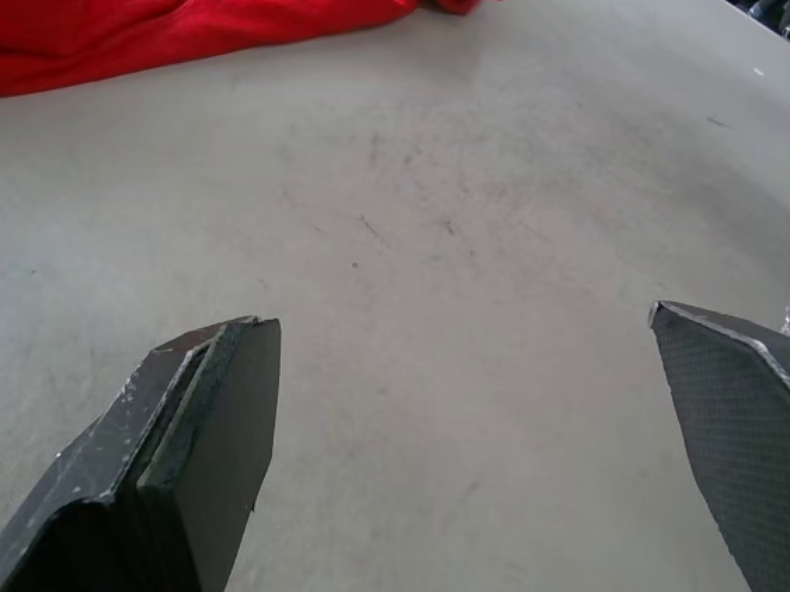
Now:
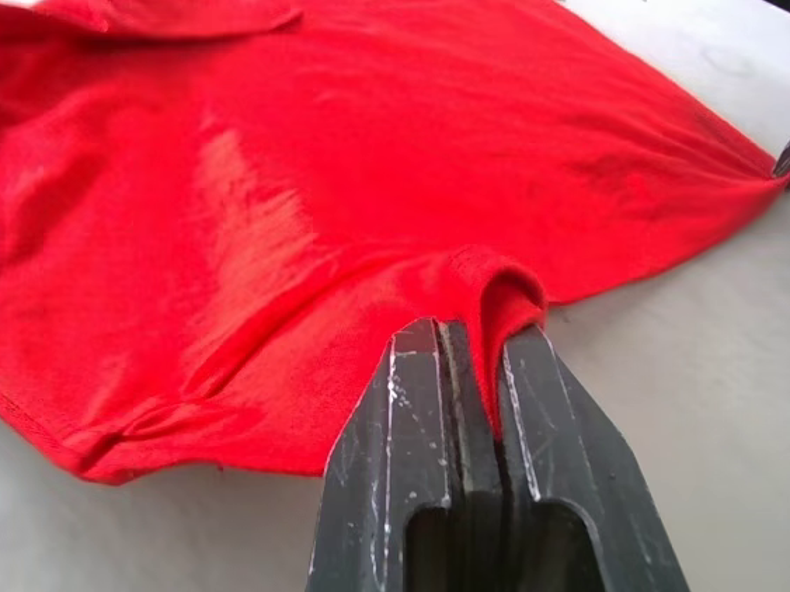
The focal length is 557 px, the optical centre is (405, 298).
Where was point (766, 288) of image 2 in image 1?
[636, 217]
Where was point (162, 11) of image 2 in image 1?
out of view
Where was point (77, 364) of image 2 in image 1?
out of view
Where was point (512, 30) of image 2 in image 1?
out of view
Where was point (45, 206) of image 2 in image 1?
out of view
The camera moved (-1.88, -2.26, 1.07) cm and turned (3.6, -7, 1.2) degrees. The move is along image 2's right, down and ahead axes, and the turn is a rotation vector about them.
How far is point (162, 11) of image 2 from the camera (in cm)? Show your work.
Same point in image 1: out of view, so can't triangulate
Depth ~ 27.0 cm
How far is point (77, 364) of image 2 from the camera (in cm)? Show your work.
Same point in image 1: out of view, so can't triangulate
Depth ~ 15.1 cm
